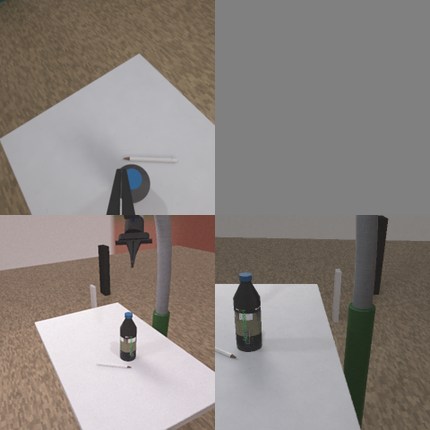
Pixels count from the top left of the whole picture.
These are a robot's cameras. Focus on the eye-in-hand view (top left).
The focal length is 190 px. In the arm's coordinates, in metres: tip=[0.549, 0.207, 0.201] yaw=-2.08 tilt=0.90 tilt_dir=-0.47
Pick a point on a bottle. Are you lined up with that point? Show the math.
Bottle: pixel (136, 181)
Where the gripper would land if it went straight down: (127, 189)
Offset right in the image ≈ 0.015 m
Offset up in the image ≈ 0.010 m
Image right, in the arm's axes = (cos(yaw), sin(yaw)) = (cos(-2.08), sin(-2.08)) = (-0.487, -0.873)
Image up, in the arm's axes = (-sin(yaw), cos(yaw)) = (0.873, -0.487)
Move = offset right * image right + offset up * image up = 0.015 * (-0.487, -0.873) + 0.010 * (0.873, -0.487) = (0.001, -0.018) m
Goal = tip + move = (0.549, 0.207) + (0.001, -0.018) = (0.550, 0.189) m
Distance to move = sqrt(0.001^2 + (-0.018)^2) = 0.018 m
Lined up (within 0.02 m)? 0.018 < 0.02, so yes
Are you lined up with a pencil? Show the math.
Pencil: pixel (151, 159)
Where the gripper would land if it went straight down: (127, 189)
Offset right in the image ≈ 0.058 m
Offset up in the image ≈ 0.083 m
Image right, in the arm's axes = (cos(yaw), sin(yaw)) = (cos(-2.08), sin(-2.08)) = (-0.487, -0.873)
Image up, in the arm's axes = (-sin(yaw), cos(yaw)) = (0.873, -0.487)
Move = offset right * image right + offset up * image up = 0.058 * (-0.487, -0.873) + 0.083 * (0.873, -0.487) = (0.044, -0.091) m
Goal = tip + move = (0.549, 0.207) + (0.044, -0.091) = (0.593, 0.116) m
Distance to move = sqrt(0.044^2 + (-0.091)^2) = 0.101 m
Lined up (within 0.02 m)? 0.101 >= 0.02, so no
